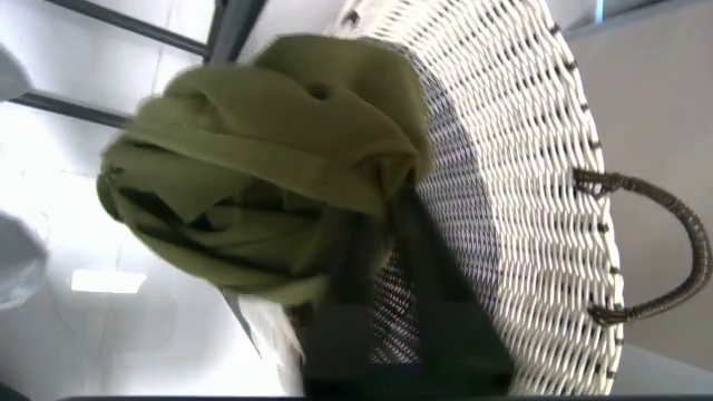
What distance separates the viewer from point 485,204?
0.44m

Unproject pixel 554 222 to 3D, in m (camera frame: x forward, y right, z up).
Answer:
(0.363, 0.203, -0.022)

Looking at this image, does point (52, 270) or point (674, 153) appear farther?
point (674, 153)

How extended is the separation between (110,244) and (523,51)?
58.3 centimetres

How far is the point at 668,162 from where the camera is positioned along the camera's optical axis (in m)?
0.76

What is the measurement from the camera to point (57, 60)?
49.4 cm

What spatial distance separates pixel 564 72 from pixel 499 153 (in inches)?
4.26

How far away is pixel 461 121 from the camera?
0.41 meters

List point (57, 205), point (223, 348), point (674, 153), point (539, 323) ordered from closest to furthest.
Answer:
1. point (539, 323)
2. point (57, 205)
3. point (223, 348)
4. point (674, 153)

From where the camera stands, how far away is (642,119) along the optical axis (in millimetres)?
811

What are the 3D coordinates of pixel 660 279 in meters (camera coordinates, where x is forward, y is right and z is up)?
(0.755, 0.648, -0.166)

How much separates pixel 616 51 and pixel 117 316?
1173 millimetres

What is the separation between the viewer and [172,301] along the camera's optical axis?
1.852 ft

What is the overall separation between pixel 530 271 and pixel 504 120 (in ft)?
0.56

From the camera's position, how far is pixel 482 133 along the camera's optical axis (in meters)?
0.40

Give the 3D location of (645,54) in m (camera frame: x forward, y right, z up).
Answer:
(0.812, 0.664, 0.336)

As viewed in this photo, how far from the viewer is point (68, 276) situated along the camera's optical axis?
503mm

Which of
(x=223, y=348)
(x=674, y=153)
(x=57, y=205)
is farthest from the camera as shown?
(x=674, y=153)

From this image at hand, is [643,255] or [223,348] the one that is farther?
[643,255]

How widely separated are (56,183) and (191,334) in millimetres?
296

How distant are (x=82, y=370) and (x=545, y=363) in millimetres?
613

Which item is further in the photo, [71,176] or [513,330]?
[71,176]

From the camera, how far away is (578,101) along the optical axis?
0.995 feet
